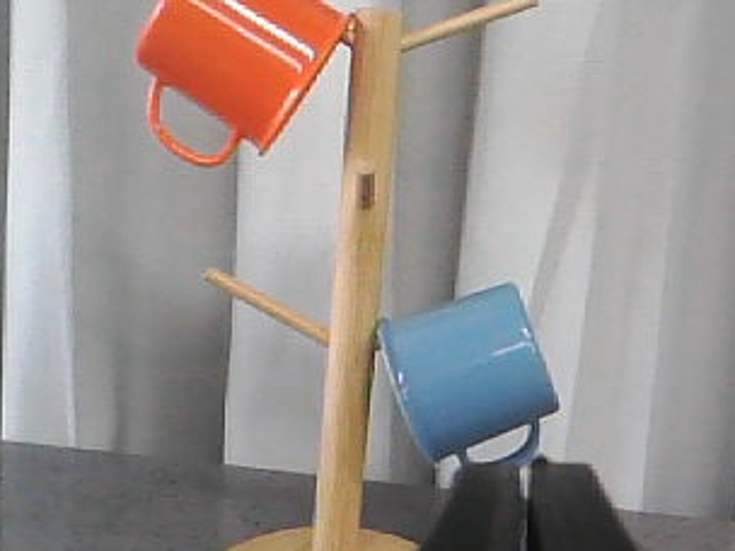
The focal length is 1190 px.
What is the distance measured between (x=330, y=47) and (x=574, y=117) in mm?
199

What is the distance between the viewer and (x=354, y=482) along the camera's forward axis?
1.879ft

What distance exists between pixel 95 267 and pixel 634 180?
1.059ft

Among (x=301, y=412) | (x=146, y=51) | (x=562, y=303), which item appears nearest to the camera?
(x=146, y=51)

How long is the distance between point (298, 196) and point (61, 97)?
0.142 meters

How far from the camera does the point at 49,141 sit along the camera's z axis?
0.702 meters

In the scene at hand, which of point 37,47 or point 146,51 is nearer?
point 146,51

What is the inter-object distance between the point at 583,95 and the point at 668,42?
0.055 metres

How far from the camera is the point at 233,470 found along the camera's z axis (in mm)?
741

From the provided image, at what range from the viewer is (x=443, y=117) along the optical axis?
0.692 m

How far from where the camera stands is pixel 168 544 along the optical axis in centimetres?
65.2

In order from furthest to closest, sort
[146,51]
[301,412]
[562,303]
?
[301,412], [562,303], [146,51]

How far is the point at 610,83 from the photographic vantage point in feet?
2.092

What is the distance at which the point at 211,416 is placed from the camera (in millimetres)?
773

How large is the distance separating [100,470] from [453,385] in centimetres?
29.2

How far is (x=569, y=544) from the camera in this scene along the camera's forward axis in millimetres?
93

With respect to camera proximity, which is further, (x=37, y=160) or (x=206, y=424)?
(x=206, y=424)

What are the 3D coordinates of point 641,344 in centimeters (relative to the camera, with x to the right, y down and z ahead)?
(16.2, 4.1, 69.2)

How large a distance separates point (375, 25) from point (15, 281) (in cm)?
33.1

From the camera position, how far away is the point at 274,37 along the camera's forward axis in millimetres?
487

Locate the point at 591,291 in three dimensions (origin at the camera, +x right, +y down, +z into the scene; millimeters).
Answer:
(128, 9, 675)

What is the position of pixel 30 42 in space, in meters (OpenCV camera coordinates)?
(-0.184, -0.129, 0.689)
